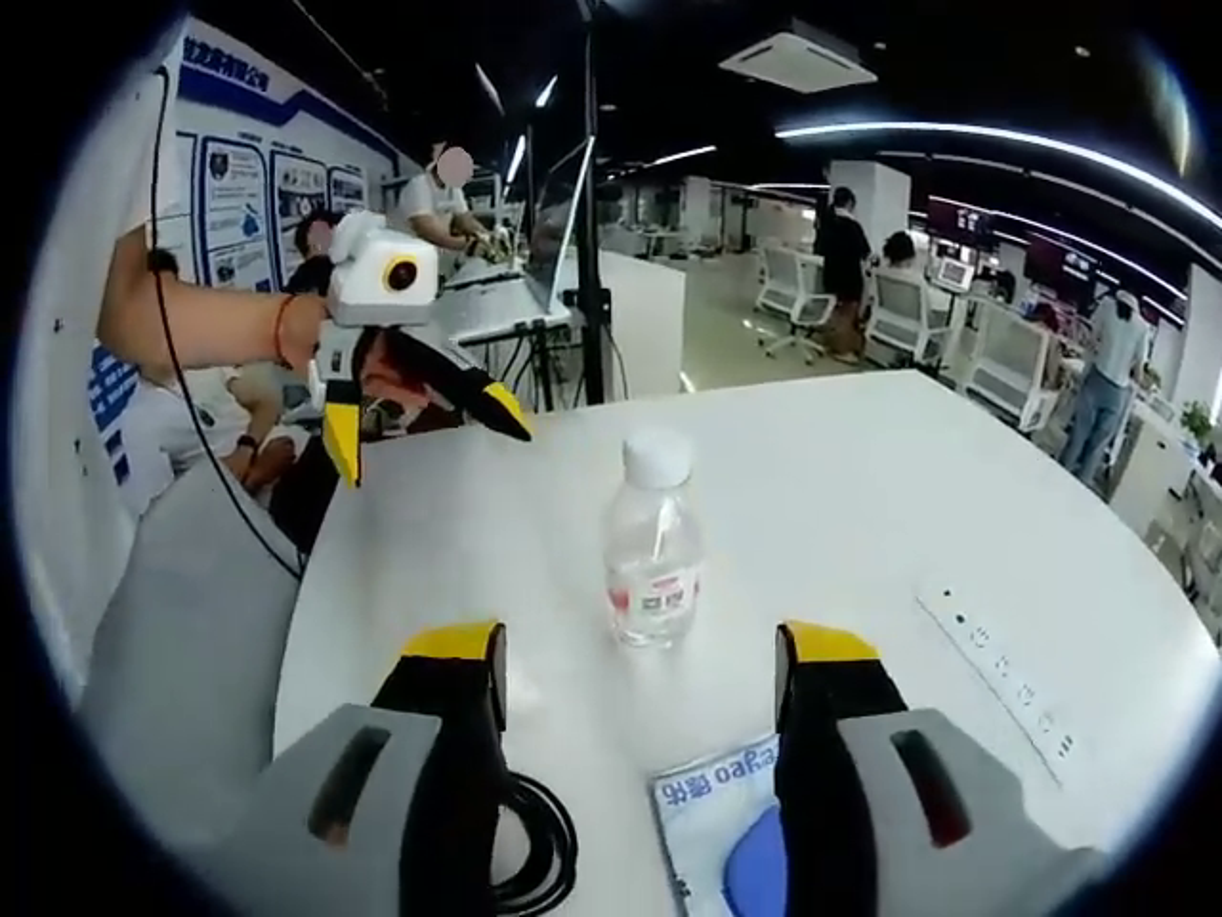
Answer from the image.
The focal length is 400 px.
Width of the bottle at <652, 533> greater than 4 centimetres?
Yes
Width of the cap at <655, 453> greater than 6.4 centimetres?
No
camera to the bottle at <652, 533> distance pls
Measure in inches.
7.7
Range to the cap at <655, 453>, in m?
0.183
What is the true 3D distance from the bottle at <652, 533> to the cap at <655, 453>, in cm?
4.2
